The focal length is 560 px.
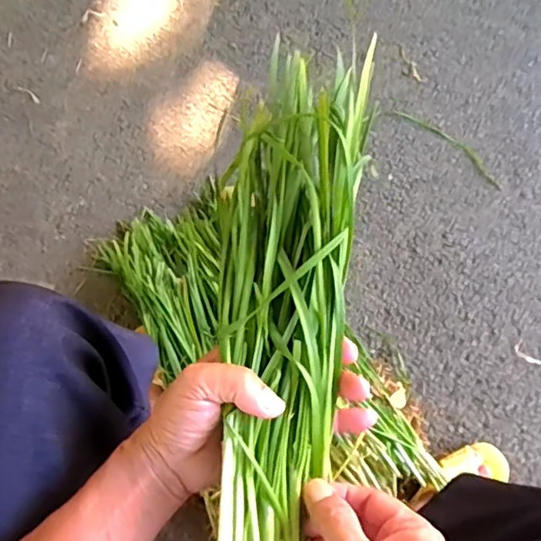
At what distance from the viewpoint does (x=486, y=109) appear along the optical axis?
3.107 ft

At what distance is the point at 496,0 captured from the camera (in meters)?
1.021

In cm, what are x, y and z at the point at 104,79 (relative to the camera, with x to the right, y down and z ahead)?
(-27.9, -31.6, 95.2)

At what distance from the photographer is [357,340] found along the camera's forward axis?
798 mm

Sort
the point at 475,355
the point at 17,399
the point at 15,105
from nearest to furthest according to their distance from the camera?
the point at 17,399 → the point at 475,355 → the point at 15,105

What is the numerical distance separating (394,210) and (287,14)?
40.2 cm

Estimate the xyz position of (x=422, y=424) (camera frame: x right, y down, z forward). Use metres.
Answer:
(0.205, 0.210, 0.751)

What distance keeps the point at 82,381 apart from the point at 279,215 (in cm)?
17.2

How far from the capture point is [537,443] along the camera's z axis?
757 mm

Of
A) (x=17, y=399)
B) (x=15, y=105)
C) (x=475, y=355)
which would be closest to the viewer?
(x=17, y=399)

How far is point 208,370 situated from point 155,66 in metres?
0.789

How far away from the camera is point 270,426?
32.0 cm

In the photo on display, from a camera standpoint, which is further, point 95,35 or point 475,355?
point 95,35

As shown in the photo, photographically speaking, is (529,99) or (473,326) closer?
(473,326)

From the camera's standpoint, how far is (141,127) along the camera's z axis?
0.924 metres

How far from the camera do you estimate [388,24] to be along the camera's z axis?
3.285 ft

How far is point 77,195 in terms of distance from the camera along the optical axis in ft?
2.888

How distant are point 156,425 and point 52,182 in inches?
26.62

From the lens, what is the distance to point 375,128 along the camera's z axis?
930mm

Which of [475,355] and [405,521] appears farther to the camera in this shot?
[475,355]

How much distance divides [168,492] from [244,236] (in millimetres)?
167

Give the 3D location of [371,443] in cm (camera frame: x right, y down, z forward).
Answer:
(12.6, 21.7, 68.8)

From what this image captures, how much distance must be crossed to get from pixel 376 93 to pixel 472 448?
0.580 meters
